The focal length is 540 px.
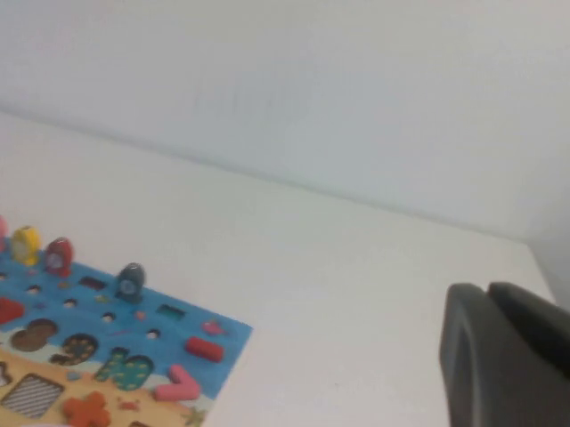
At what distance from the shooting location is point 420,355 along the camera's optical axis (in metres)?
0.518

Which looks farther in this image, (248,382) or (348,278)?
(348,278)

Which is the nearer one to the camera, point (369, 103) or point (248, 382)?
point (248, 382)

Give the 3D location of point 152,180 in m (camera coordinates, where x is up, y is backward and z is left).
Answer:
(0.054, -0.728, 0.169)

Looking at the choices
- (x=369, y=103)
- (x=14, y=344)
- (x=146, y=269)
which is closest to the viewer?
(x=14, y=344)

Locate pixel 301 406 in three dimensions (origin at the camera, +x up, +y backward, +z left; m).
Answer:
(-0.152, -0.436, -0.019)

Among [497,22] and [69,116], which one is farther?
[69,116]

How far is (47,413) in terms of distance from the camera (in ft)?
1.277

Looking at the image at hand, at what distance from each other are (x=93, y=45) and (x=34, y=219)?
29.1 cm

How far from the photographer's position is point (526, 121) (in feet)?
2.266

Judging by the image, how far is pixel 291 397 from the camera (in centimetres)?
44.4

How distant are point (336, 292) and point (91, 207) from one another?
304 millimetres

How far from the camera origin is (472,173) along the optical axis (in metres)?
0.735

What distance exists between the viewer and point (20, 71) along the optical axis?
79.3 centimetres

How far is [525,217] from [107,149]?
0.597 metres

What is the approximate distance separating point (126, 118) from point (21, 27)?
0.189 m

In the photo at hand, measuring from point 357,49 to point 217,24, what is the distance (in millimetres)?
185

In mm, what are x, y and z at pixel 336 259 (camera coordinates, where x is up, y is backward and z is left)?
(-47, -640, -70)

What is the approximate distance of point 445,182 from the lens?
2.453 feet

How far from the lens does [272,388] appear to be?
0.448 m

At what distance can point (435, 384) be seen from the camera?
0.487m

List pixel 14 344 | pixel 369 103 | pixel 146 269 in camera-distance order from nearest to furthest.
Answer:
pixel 14 344
pixel 146 269
pixel 369 103

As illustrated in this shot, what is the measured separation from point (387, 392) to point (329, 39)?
440 mm
